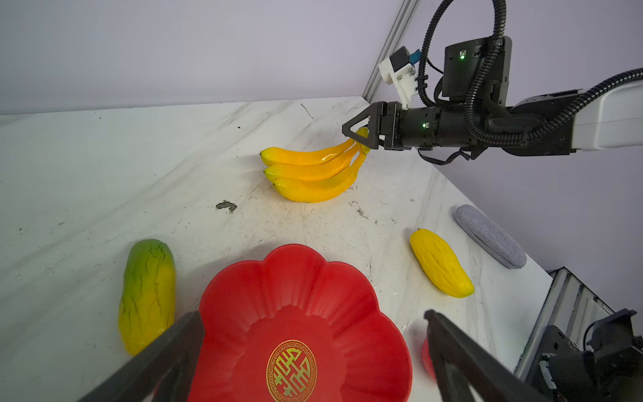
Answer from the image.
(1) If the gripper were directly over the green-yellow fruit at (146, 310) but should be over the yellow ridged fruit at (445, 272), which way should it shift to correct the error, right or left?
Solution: right
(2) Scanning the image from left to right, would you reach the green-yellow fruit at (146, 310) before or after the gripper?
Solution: before
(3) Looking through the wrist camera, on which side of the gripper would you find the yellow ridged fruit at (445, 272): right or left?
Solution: right
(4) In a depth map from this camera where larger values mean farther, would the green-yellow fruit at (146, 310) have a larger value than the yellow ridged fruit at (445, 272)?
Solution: no
